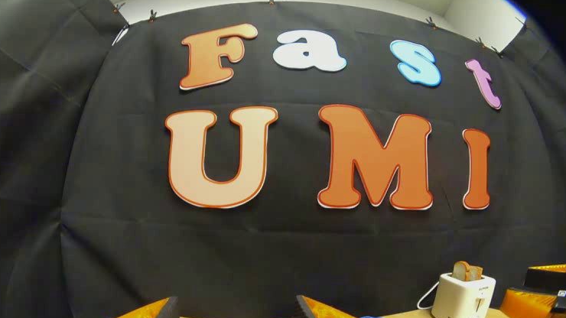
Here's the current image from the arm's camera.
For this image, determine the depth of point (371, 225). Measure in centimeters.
Around 61 cm.

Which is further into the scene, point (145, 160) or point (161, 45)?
Point (161, 45).

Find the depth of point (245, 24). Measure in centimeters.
Around 79 cm.

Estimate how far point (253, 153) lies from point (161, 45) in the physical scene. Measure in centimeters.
Around 58 cm.

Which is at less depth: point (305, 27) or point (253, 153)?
Point (253, 153).

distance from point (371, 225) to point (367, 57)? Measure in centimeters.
Around 62 cm.

